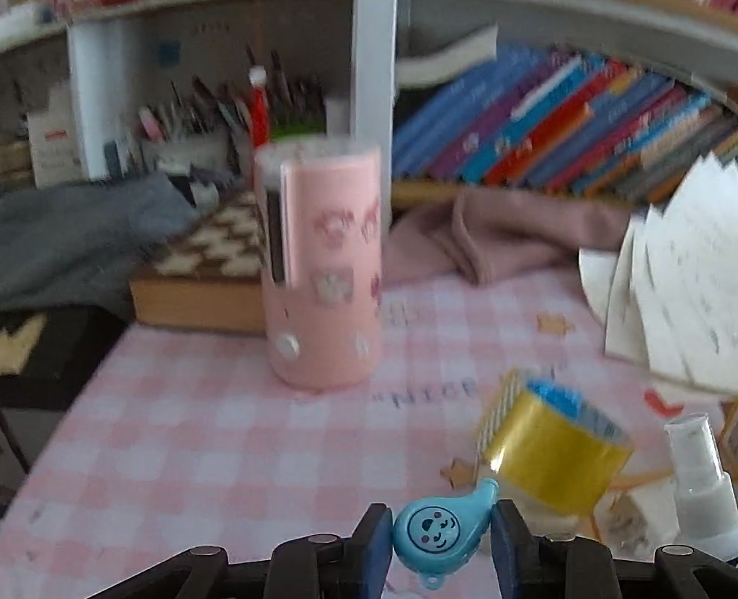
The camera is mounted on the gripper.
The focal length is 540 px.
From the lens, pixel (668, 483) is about 0.26 metres away.
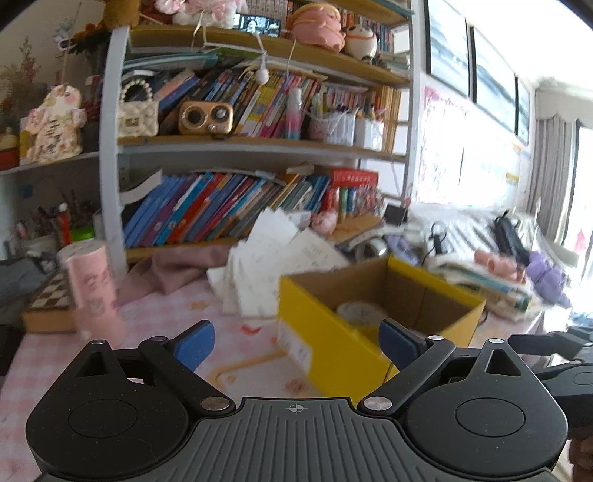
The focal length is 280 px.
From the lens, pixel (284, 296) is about 0.39 metres away.
